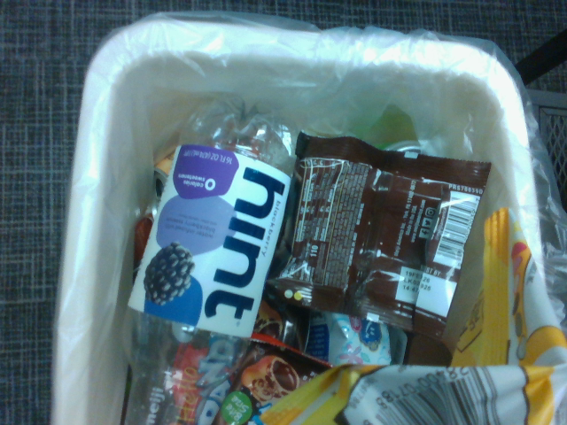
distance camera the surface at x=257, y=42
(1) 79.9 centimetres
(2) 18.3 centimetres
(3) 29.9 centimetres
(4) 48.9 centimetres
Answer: 3
